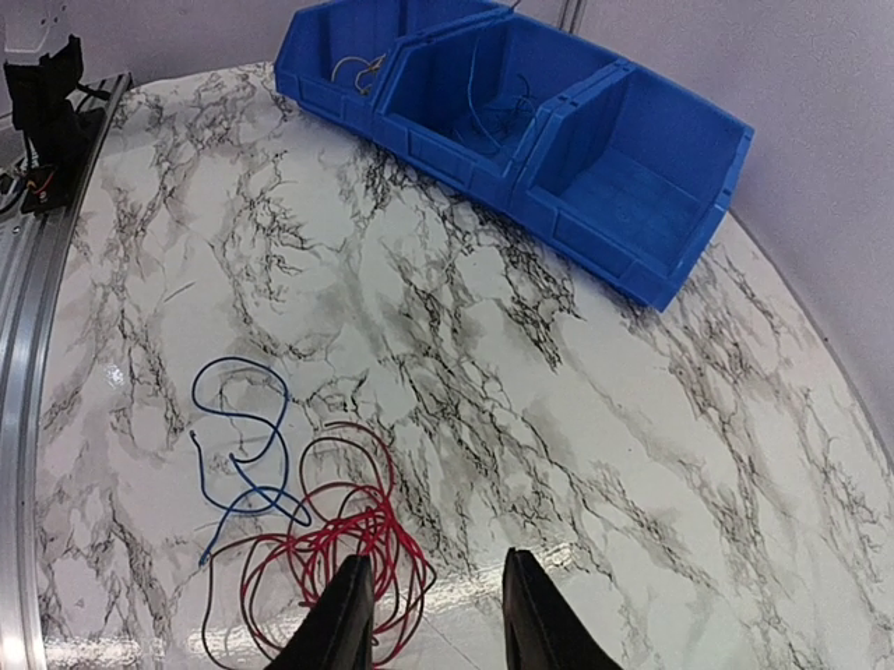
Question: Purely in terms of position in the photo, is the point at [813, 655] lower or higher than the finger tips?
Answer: lower

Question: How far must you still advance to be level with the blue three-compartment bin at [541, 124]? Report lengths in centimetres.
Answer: 31.5

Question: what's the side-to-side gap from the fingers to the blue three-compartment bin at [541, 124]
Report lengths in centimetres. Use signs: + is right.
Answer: +8.2

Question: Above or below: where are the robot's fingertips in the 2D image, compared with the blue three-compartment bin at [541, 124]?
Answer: below

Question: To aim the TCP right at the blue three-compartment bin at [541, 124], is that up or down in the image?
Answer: up

